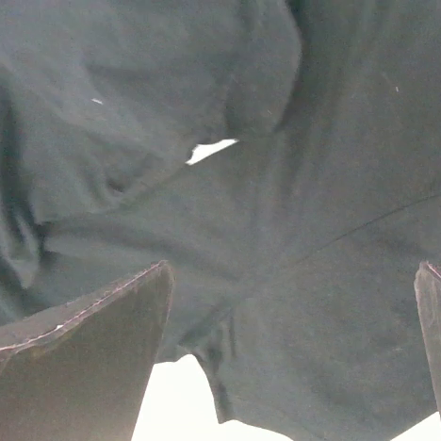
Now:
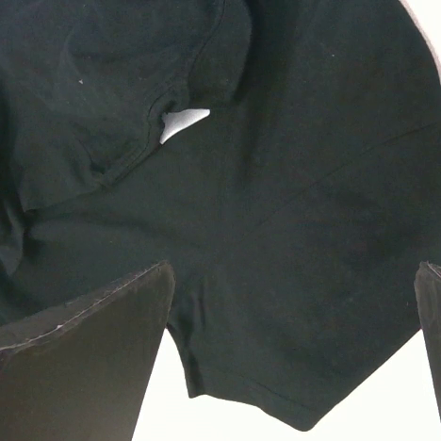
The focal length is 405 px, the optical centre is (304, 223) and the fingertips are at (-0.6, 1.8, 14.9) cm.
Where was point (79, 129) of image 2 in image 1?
[94, 141]
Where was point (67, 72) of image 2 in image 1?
[82, 86]
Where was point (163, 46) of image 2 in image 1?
[193, 66]
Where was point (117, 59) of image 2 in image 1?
[140, 79]
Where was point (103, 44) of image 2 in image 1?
[122, 58]
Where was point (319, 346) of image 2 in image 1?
[359, 390]
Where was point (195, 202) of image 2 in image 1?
[226, 231]
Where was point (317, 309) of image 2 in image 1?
[358, 354]
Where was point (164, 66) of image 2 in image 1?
[196, 93]
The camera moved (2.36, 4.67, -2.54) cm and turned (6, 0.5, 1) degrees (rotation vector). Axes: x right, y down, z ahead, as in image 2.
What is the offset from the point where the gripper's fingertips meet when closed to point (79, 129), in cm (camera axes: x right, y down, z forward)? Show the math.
Same point in image 1: (94, 141)
Lens distortion: small
Without the rotation = (94, 141) rotated by (-6, -0.5, -1) degrees = (92, 188)
Disparity in y = 188 - 129 = 59 px
Pixels from centre = 188 - 223 = -35 px
Depth = (focal length · move down - pixels from centre · move ahead) / disparity = (405 · 4.67 - (-35) · (-2.54)) / 59 = (1891.35 - 88.9) / 59 = 1802.45 / 59 = 30.6 cm
Right of the camera ≈ -17.2 cm
Down from the camera ≈ -7.2 cm
Offset = (right, down, depth) - fingertips = (-17.2, -7.2, 30.6) - (-0.6, 1.8, 14.9) = (-16.6, -9.0, 15.7) cm
Would closing now pinch that exact spot? no
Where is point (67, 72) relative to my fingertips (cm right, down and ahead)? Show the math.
Same point in image 1: (82, 86)
Lens distortion: small
Without the rotation = (82, 86) rotated by (-6, -0.5, -1) degrees = (82, 135)
Disparity in y = 135 - 72 = 63 px
Pixels from centre = 135 - 223 = -88 px
Depth = (focal length · move down - pixels from centre · move ahead) / disparity = (405 · 4.67 - (-88) · (-2.54)) / 63 = (1891.35 - 223.52) / 63 = 1667.83 / 63 = 26.5 cm
Right of the camera ≈ -15.7 cm
Down from the camera ≈ -10.0 cm
Offset = (right, down, depth) - fingertips = (-15.7, -10.0, 26.5) - (-0.6, 1.8, 14.9) = (-15.1, -11.8, 11.6) cm
Would closing now pinch that exact spot? no
